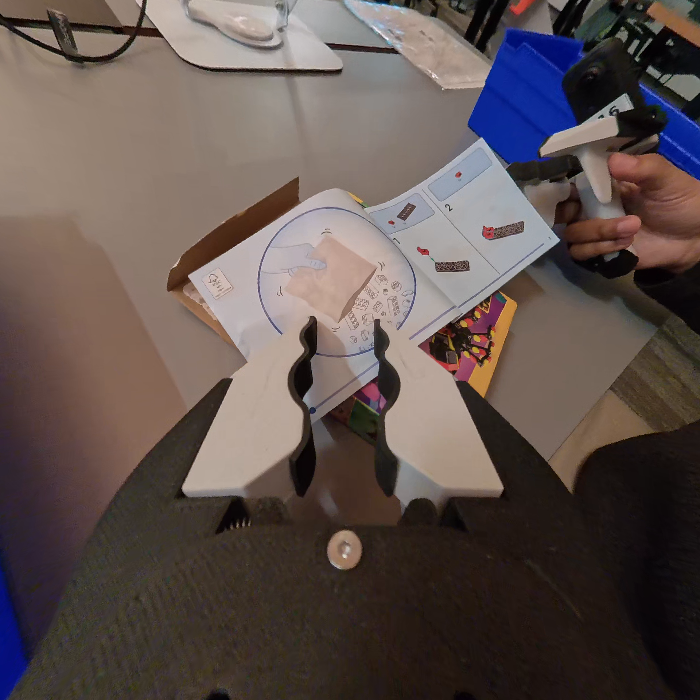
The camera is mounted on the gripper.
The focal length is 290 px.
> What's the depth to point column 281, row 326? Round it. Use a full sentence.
From where the picture was taken, point column 281, row 326 is about 16 centimeters away.
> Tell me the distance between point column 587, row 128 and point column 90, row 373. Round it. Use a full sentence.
Point column 90, row 373 lies at a distance from point column 587, row 128 of about 36 centimeters.
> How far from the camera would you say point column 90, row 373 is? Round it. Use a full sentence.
In camera coordinates, point column 90, row 373 has a depth of 16 centimeters.
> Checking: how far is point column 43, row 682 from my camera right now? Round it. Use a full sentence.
The distance from the camera to point column 43, row 682 comes out to 4 centimeters.
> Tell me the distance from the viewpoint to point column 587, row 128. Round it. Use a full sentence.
Along the camera's viewing axis, point column 587, row 128 is 21 centimeters out.
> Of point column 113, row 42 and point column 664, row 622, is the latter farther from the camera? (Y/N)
N
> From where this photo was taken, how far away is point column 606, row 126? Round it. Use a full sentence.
Measured from the camera, point column 606, row 126 is 21 centimeters away.
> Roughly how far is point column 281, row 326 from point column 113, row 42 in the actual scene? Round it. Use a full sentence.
Between point column 281, row 326 and point column 113, row 42, the distance is 40 centimeters.
